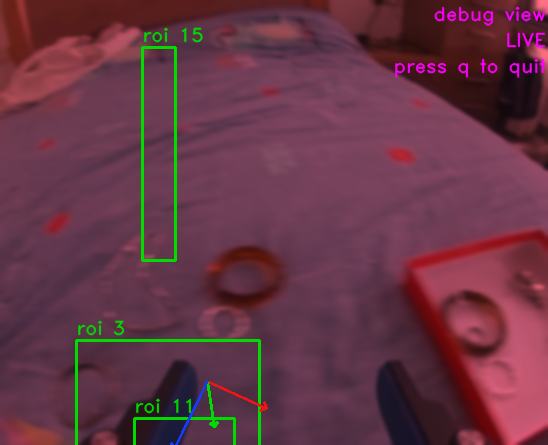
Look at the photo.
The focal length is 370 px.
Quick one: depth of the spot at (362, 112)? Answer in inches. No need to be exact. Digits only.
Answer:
29
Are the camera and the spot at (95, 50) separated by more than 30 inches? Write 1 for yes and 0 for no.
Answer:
1
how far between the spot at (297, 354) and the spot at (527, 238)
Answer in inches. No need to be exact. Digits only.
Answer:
12
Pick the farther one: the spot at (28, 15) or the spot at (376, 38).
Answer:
spot at (376, 38)
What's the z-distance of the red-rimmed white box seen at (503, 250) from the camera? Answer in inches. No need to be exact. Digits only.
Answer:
15
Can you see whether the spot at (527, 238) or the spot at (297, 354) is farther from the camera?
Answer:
spot at (527, 238)
